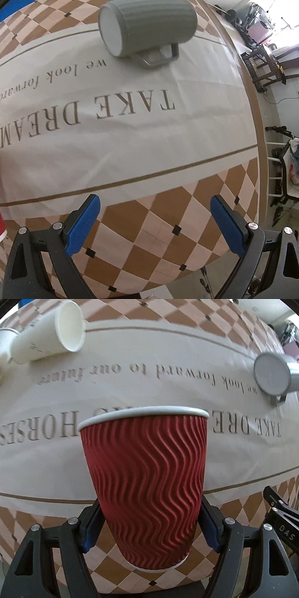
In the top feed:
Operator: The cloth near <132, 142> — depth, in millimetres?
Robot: approx. 161 millimetres
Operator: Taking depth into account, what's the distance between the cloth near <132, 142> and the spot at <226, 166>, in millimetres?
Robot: approx. 148 millimetres
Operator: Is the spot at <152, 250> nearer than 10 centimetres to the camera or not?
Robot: no
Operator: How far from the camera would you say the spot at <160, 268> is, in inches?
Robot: approx. 6.3 inches
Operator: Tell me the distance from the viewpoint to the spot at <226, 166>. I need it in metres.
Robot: approx. 0.197 metres
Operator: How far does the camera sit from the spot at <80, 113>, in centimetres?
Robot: approx. 14.6 centimetres
